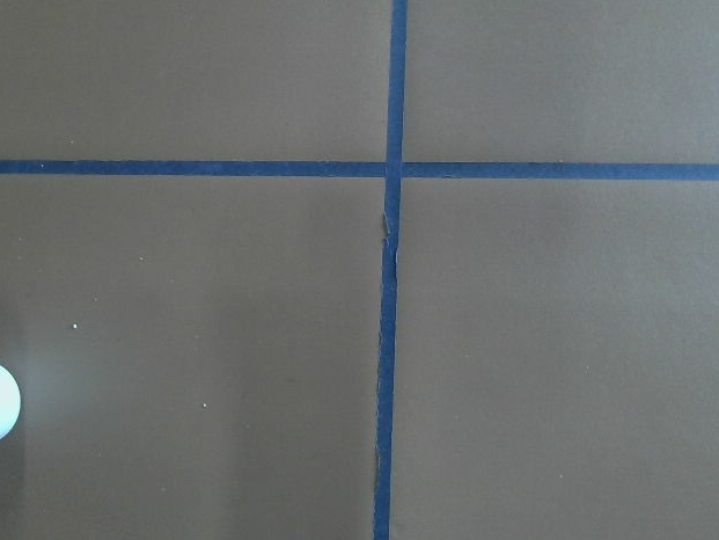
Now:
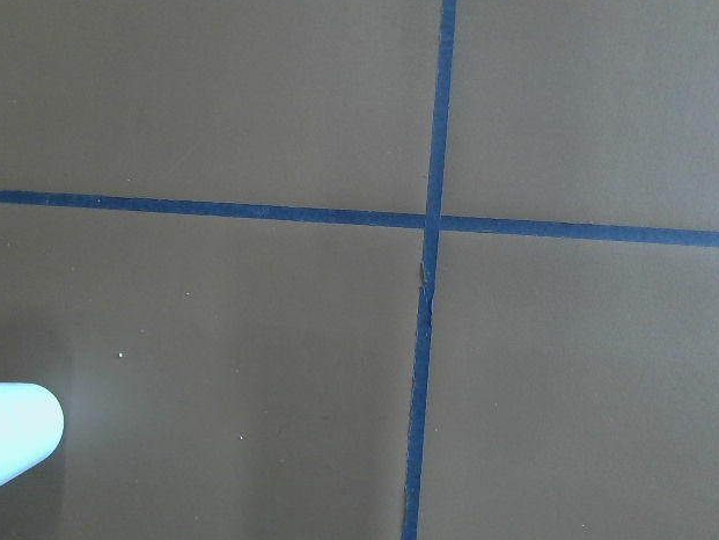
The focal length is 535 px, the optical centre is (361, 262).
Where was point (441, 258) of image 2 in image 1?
[404, 208]
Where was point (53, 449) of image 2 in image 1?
[11, 427]
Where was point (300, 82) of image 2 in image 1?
[247, 27]
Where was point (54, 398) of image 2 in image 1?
[8, 372]
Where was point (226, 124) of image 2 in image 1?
[171, 77]
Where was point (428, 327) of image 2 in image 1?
[394, 280]
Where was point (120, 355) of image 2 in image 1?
[75, 326]
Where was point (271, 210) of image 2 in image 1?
[223, 165]
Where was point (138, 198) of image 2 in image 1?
[83, 161]
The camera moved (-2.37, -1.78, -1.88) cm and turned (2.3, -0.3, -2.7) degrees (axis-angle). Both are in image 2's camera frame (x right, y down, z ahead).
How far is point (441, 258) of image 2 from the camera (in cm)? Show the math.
In image 1: (404, 208)
Lens distortion: small
Corrected for the turn = (404, 208) rotated by (-2.3, 0.3, 2.7) degrees = (409, 232)
Disparity in x = 409 - 441 = -32 px
Pixels from centre = 409 - 361 = 48 px
Depth = (focal length × move right - pixels from centre × move ahead) / disparity = (535 × (-2.37) - 48 × (-1.88)) / (-32) = (-1267.95 - (-90.24)) / (-32) = -1177.71 / (-32) = 36.8 cm
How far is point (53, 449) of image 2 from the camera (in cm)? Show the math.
In image 1: (11, 427)
Lens distortion: small
Corrected for the turn = (11, 427) rotated by (-2.3, 0.3, 2.7) degrees = (3, 433)
Disparity in x = 3 - 53 = -50 px
Pixels from centre = 3 - 361 = -358 px
Depth = (focal length × move right - pixels from centre × move ahead) / disparity = (535 × (-2.37) - (-358) × (-1.88)) / (-50) = (-1267.95 - 673.04) / (-50) = -1940.99 / (-50) = 38.8 cm
